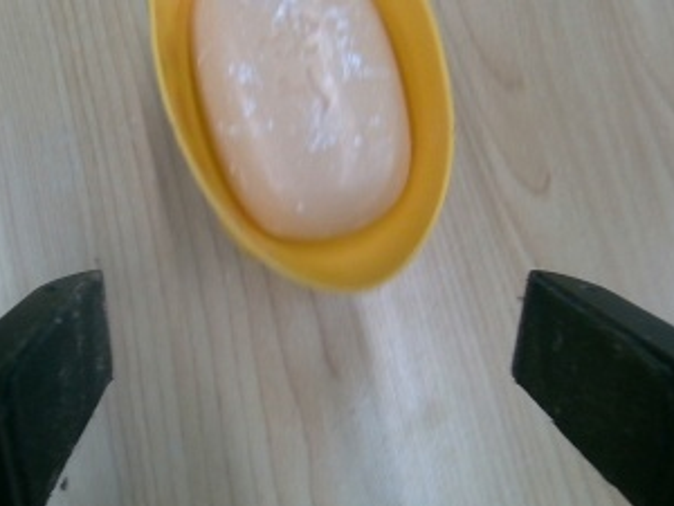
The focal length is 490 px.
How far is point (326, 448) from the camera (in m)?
0.173
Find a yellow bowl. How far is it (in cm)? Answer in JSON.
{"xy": [349, 264], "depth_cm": 13.7}
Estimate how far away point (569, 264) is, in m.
0.181
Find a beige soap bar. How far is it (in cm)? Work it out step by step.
Location: (299, 73)
Endpoints: (211, 126), (402, 99)
Size in pixels = √((402 - 211)² + (126 - 99)²) = 193 px
Real size ≈ 5.6 cm
Depth = focal length × real size / size in pixels = 490 × 5.6 / 193 = 14.2 cm
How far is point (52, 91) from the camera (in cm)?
18.5
